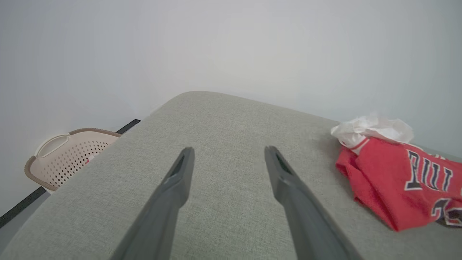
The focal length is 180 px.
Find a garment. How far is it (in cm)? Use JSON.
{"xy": [406, 181], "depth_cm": 21.4}
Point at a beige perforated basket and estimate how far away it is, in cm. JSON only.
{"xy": [63, 152], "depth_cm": 56.7}
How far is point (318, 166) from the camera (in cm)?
27.9
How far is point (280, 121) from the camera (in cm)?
38.5
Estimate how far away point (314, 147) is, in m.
0.317
